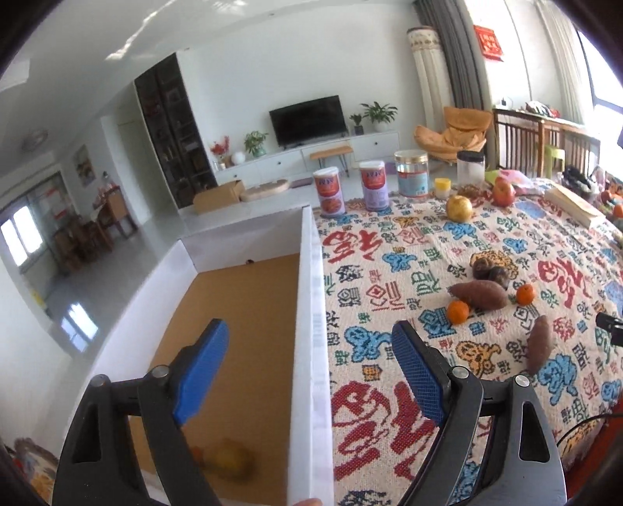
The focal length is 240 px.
sensor-to-pixel (244,161) distance: 9.3 ft
sensor-to-pixel (213,119) distance: 8.5 ft
sensor-to-pixel (443,98) distance: 6.5 ft
sensor-to-pixel (311,168) distance: 9.1 ft
sensor-to-pixel (352,79) distance: 7.4 ft
